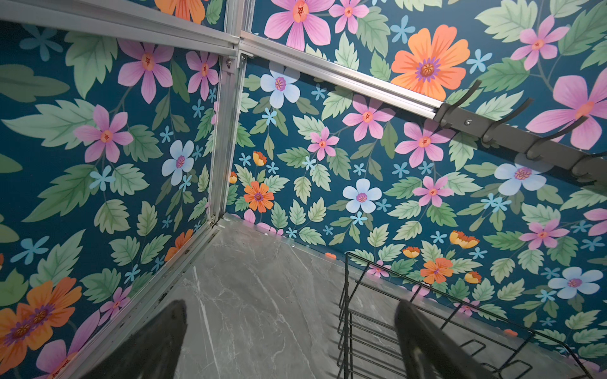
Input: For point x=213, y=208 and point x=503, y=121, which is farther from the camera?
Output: Point x=213, y=208
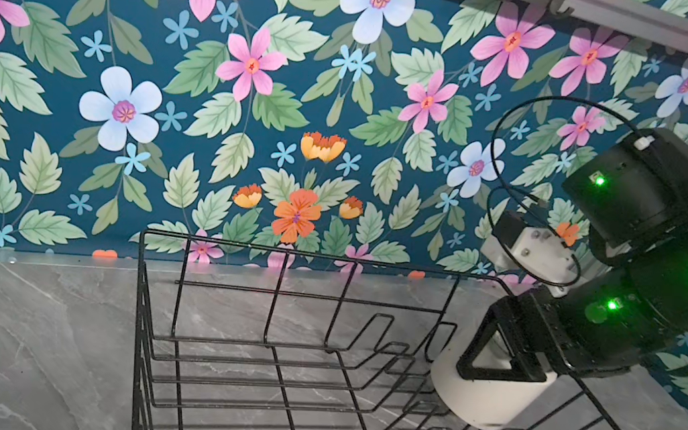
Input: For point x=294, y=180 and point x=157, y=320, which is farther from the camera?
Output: Point x=294, y=180
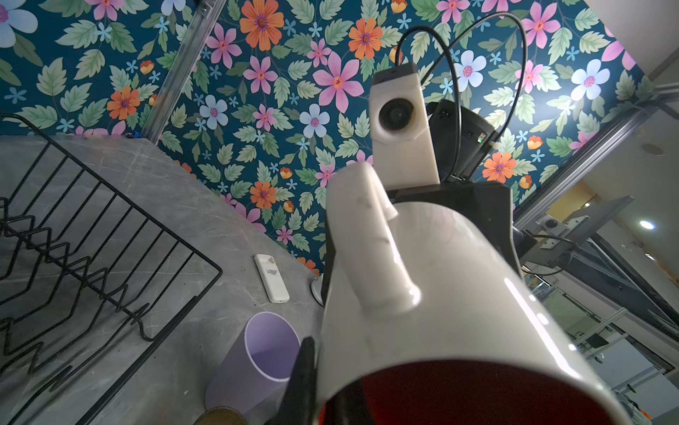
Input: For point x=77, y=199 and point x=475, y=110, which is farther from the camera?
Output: Point x=475, y=110
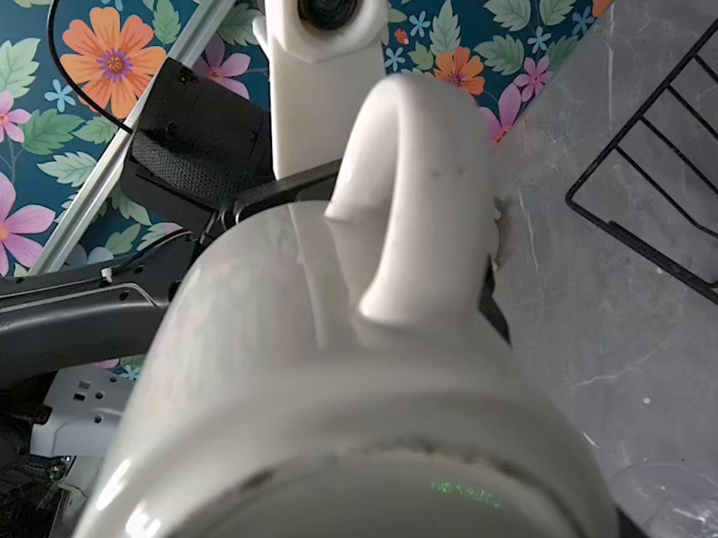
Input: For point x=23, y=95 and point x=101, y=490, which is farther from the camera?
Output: Point x=23, y=95
